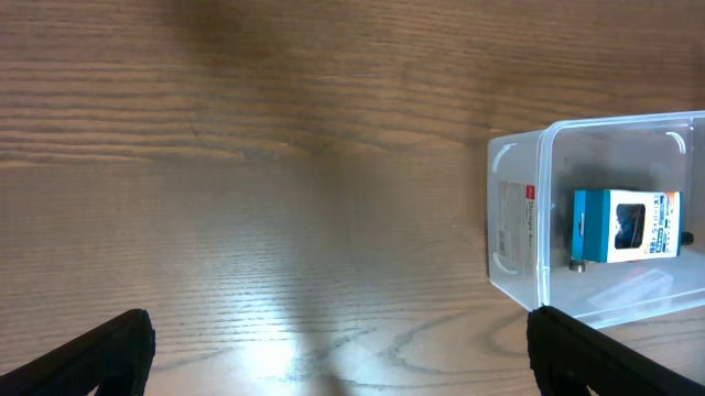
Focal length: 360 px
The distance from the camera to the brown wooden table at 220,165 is 0.319 m.
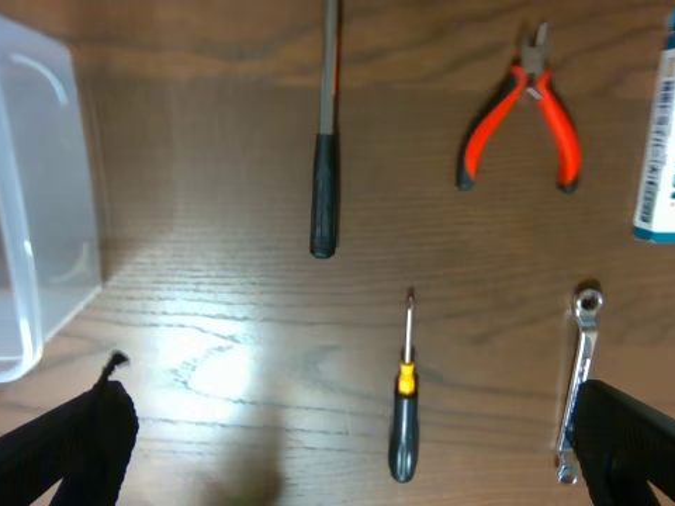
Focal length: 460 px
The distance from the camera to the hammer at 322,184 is 0.296 m.
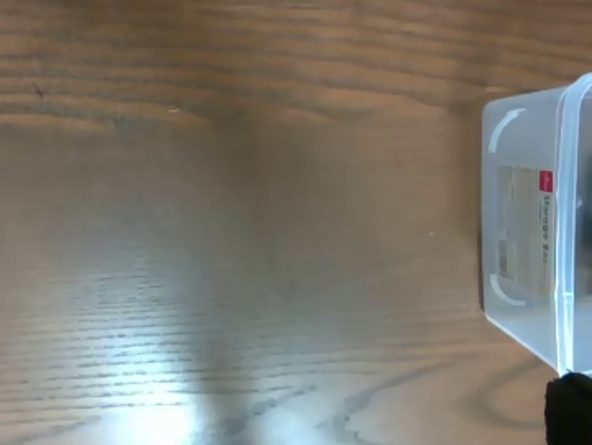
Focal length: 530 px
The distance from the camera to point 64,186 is 0.313 m.
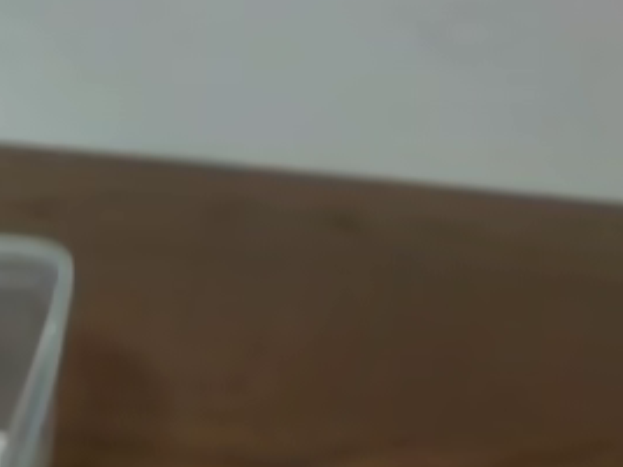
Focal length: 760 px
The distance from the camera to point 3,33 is 0.552 m.
